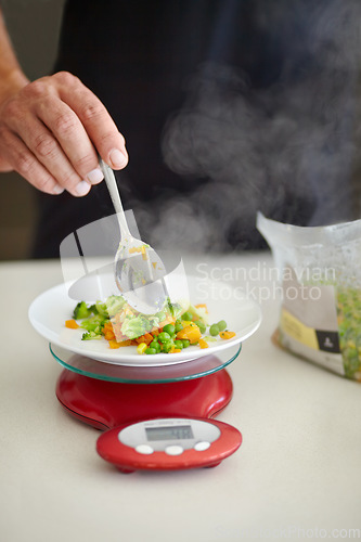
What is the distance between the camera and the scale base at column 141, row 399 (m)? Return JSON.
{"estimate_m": 0.811}

